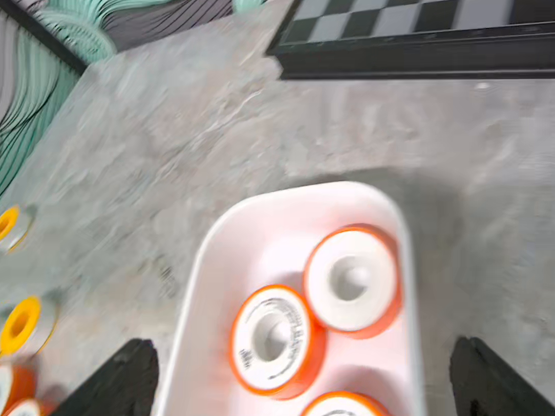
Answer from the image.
[request] Is the small yellow plastic spool at (28, 327) left or right of the robot hand? Tell me briefly.
[reply] My answer: left.
[request] How far apart sideways are the gripper tips and the orange-rimmed white-faced spool at (277, 348), and in what direction? Answer in a sentence.
[reply] That's 0.6 inches to the left.
[request] How far does the arm still need to advance before the fingertips are even with the orange-rimmed white-faced spool at (277, 348)? Tell me briefly.
[reply] About 4.3 inches along the axis.
[request] would 6 inches of forward travel leave the gripper short of the small yellow plastic spool at (28, 327)
Write 1 for yes and 0 for no.
[reply] 1
